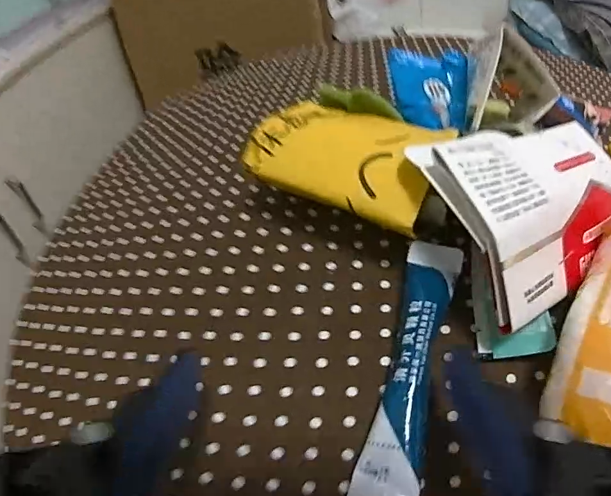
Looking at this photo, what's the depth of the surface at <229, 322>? Somewhere near 165 mm.
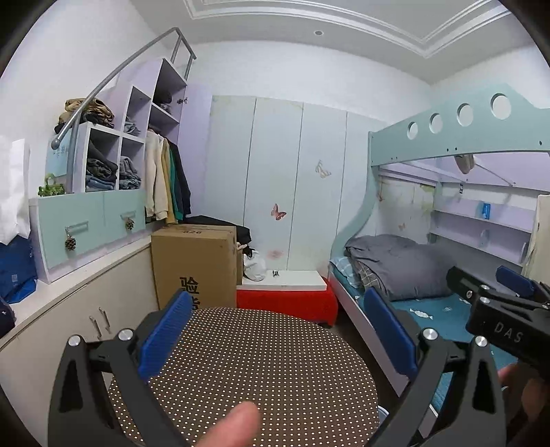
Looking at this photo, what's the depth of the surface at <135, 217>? Somewhere near 989 mm.
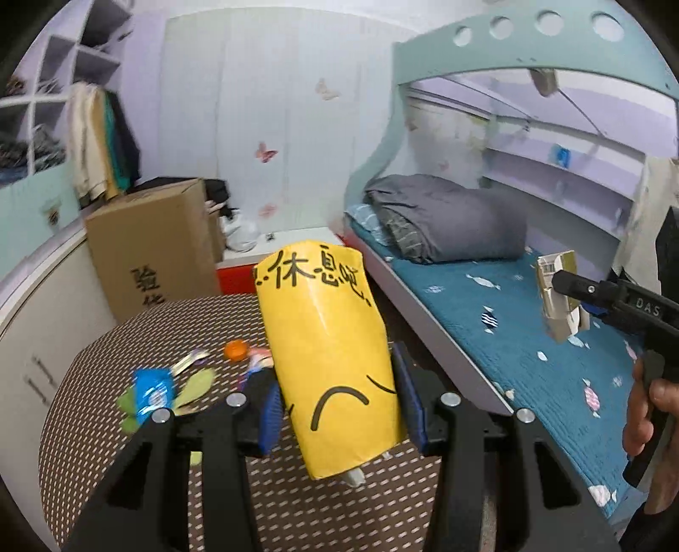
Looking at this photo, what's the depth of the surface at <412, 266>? Somewhere near 1152 mm.
